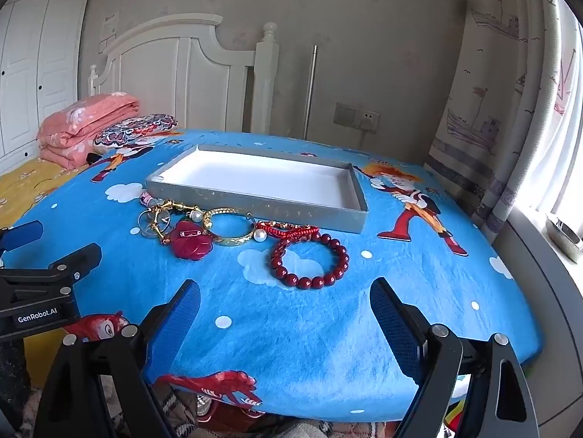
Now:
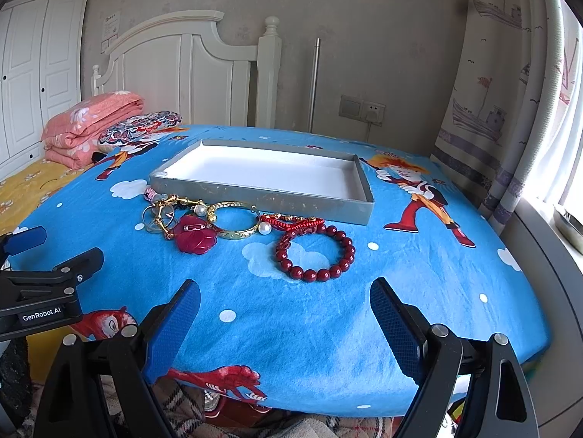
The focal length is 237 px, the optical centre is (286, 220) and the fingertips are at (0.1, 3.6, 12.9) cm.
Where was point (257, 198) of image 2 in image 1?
[252, 205]
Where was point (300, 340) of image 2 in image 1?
[295, 346]
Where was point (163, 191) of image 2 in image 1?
[159, 196]
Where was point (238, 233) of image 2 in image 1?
[234, 240]
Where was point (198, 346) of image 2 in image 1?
[195, 352]
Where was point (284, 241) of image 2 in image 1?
[279, 249]
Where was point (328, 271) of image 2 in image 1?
[322, 279]
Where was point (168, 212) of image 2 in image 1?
[164, 217]
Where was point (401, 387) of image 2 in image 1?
[394, 392]
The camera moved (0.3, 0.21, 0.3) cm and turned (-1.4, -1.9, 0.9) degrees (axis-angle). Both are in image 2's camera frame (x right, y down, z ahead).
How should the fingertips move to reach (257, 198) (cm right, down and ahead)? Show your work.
Match in image 1: (252, 205)
Lens distortion: small
With the camera's turn undone = (252, 205) rotated by (1.4, 1.9, -0.9) degrees = (260, 200)
Shift in x = 260 - 257 = 3 px, too small to triangulate
Estimated depth ≈ 27.0 cm
Right of the camera = (x - centre x) · depth / focal length = (257 - 286) · 27.0 / 237 = -3.3 cm
Down from the camera = (y - centre y) · depth / focal length = (198 - 220) · 27.0 / 237 = -2.5 cm
Offset = (right, down, depth) - fingertips = (-3.3, -2.5, 27.0) - (0.1, 3.6, 12.9) = (-3.4, -6.1, 14.1) cm
If I closed now, would that point be between the fingertips? no
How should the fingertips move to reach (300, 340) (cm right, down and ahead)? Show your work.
Match in image 1: (295, 346)
Lens distortion: too large to triangulate
Estimated depth ≈ 15.2 cm
Right of the camera ≈ 1.0 cm
Down from the camera ≈ 8.5 cm
Offset = (right, down, depth) - fingertips = (1.0, 8.5, 15.2) - (0.1, 3.6, 12.9) = (0.9, 4.9, 2.3) cm
If I closed now, would that point be between the fingertips? no
